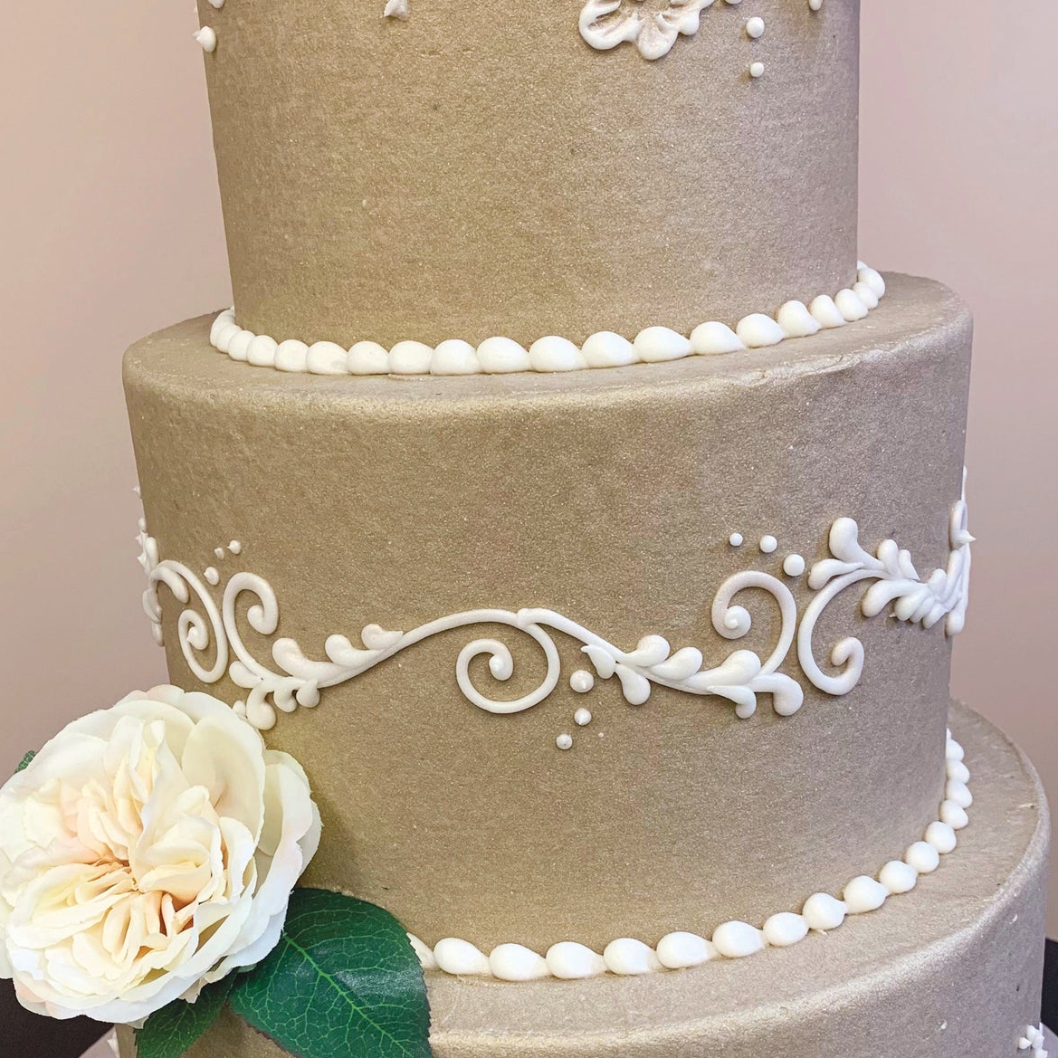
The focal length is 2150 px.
> depth of the middle cake tier near <580, 617>
(Unit: cm) Round it. Number only.
53
> In this picture, how far from the camera is pixel <782, 597>? (Unit: cm) Round it. Number only.
54
> How far apart are pixel <782, 597> and the middle cake tier near <580, 617> in real space, point to point? (Unit: cm) Round it. Number only.
5
> distance from camera to pixel <366, 934>? (Unit: cm) Round it. Number only.
55
